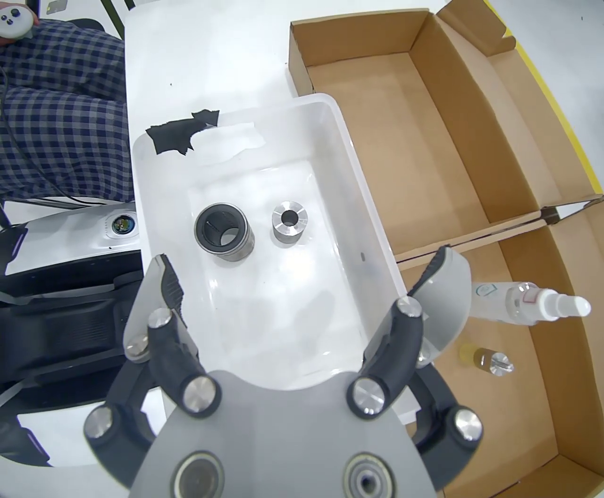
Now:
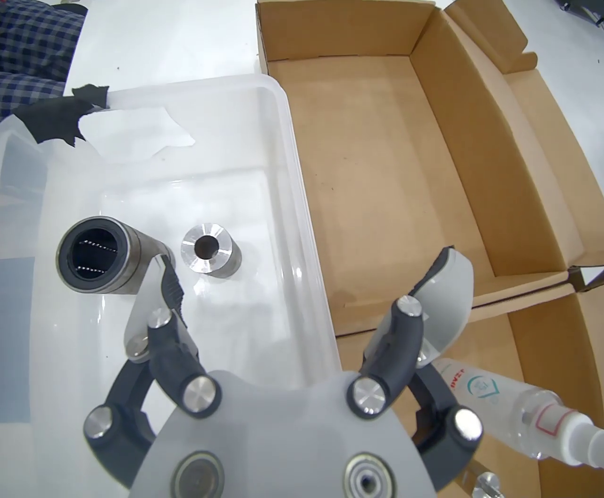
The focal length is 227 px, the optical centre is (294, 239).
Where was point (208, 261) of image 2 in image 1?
[293, 227]
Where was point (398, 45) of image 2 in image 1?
[399, 45]
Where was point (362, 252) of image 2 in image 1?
[390, 214]
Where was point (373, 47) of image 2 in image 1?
[380, 48]
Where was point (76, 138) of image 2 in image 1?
[188, 149]
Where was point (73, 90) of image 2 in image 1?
[193, 114]
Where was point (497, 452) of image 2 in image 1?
[503, 349]
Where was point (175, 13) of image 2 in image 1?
[207, 29]
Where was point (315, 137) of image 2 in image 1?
hidden
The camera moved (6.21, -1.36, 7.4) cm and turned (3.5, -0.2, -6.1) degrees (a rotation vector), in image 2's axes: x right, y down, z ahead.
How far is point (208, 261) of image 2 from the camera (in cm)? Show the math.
Same point in image 1: (293, 227)
Lens distortion: small
Corrected for the turn = (293, 227) rotated by (-3.5, 0.2, 6.1) degrees = (294, 241)
Shift in x = 294 - 208 = 86 px
Pixels from centre = 294 - 294 = 0 px
Depth = (focal length · move right - pixels from centre · move ahead) / shift = (227 · 6.21 - 0 · 7.4) / 86 = (1409.67 - 0) / 86 = 1409.67 / 86 = 16.4 cm
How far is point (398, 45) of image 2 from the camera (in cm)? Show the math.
Same point in image 1: (399, 45)
Lens distortion: too large to triangulate
Estimated depth ≈ 27.2 cm
